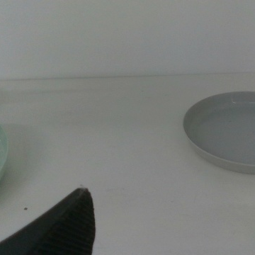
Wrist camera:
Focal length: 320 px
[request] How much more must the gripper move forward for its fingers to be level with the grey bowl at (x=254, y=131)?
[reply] It's 311 millimeters.
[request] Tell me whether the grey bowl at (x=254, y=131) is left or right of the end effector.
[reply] Right, no doubt.
